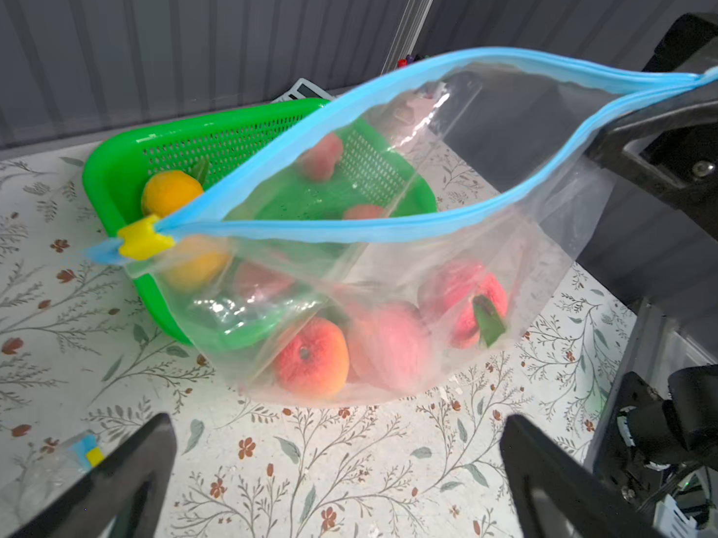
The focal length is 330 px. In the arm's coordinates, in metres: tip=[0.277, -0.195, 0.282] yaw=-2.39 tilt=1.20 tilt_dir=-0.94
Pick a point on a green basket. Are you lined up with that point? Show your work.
Green basket: pixel (222, 138)
Where the gripper would land if lowered vertically: (257, 508)
Gap right in the image ≈ -0.109 m
Gap up in the image ≈ 0.351 m
Image right, in the arm's axes = (cos(yaw), sin(yaw)) = (cos(-2.39), sin(-2.39)) = (-0.731, -0.683)
Image up, in the arm's axes = (-sin(yaw), cos(yaw)) = (0.683, -0.731)
Move = gap right × image right + gap up × image up = -0.109 × (-0.731, -0.683) + 0.351 × (0.683, -0.731) = (0.319, -0.182) m
Goal = tip + move = (0.277, -0.195) + (0.319, -0.182) = (0.596, -0.377) m
Length of the move = √(0.319² + (-0.182)²) = 0.367 m
Lined up (within 0.02 m)? 0.367 ≥ 0.02, so no
